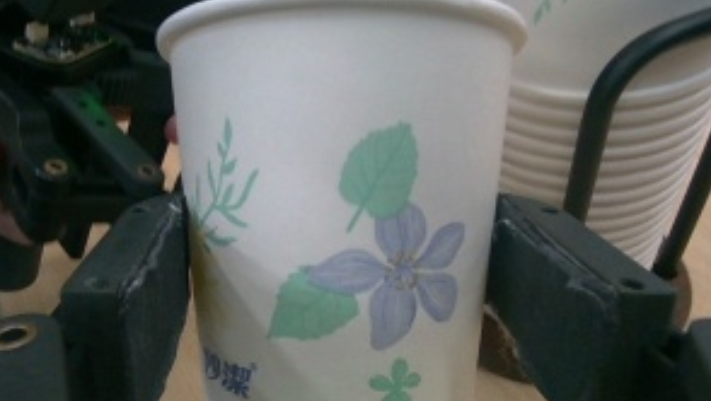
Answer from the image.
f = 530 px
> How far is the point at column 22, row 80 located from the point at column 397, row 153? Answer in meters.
About 0.126 m apart.
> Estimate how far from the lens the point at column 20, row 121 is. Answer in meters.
That's 0.120 m.
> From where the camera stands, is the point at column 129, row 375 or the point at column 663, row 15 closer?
The point at column 129, row 375, it seems.
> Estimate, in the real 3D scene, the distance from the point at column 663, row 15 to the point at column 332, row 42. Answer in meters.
Around 0.095 m.
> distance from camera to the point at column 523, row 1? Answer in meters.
I'd say 0.137 m.
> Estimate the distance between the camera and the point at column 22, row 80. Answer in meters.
About 0.142 m.
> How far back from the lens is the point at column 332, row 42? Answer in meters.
Looks like 0.070 m.
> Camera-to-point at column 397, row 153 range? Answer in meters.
It's about 0.074 m away.
